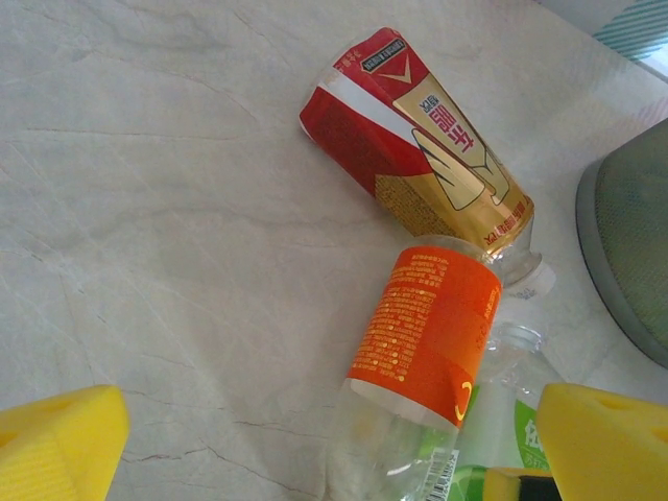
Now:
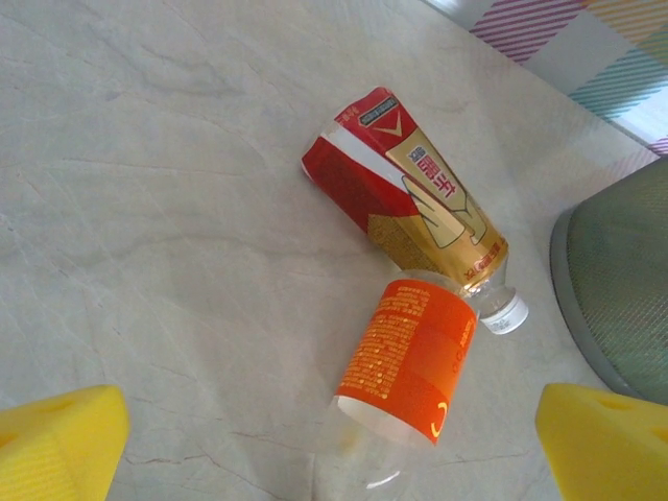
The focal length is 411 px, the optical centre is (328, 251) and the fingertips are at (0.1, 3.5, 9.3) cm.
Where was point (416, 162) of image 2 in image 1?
[429, 112]
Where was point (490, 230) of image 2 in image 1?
[513, 188]
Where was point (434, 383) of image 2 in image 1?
[456, 361]
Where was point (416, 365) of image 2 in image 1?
[436, 342]
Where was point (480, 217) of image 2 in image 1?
[502, 174]
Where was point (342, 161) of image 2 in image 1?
[344, 114]
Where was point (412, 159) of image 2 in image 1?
[424, 109]
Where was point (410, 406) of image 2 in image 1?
[430, 388]
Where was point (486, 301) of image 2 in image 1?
[510, 267]
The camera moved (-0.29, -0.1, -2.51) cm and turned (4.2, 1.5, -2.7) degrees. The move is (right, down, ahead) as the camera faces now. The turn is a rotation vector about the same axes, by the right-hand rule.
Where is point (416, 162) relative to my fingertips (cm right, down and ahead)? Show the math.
Match in image 1: (429, 112)
Lens distortion: small
With the camera's turn undone = (429, 112) rotated by (-4.2, -1.5, 2.7) degrees = (421, 150)
Disparity in y = 150 - 162 = -12 px
Pixels from centre = 150 - 251 = -101 px
Depth = (focal length * move down - pixels from centre * move ahead) / disparity = (411 * (-0.1) - (-101) * (-2.51)) / (-12) = (-41.1 - 253.51) / (-12) = -294.61 / (-12) = 24.6 cm
Right of the camera = (x - centre x) * depth / focal length = (416 - 328) * 24.6 / 411 = 5.3 cm
Down from the camera = (y - centre y) * depth / focal length = (162 - 251) * 24.6 / 411 = -5.3 cm
Offset = (right, down, depth) - fingertips = (5.3, -5.3, 24.6) - (0.1, 3.5, 9.3) = (5.2, -8.8, 15.3) cm
Is that point where the fingertips would close? no
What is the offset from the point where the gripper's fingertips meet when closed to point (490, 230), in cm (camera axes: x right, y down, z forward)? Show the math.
Match in image 1: (513, 188)
Lens distortion: small, but the shift is too small to rely on once the turn is undone
Estimated depth ≈ 25.9 cm
Right of the camera = (x - centre x) * depth / focal length = (490 - 328) * 25.9 / 411 = 10.2 cm
Down from the camera = (y - centre y) * depth / focal length = (230 - 251) * 25.9 / 411 = -1.3 cm
Offset = (right, down, depth) - fingertips = (10.2, -1.3, 25.9) - (0.1, 3.5, 9.3) = (10.1, -4.8, 16.6) cm
Is that point where the fingertips would close? no
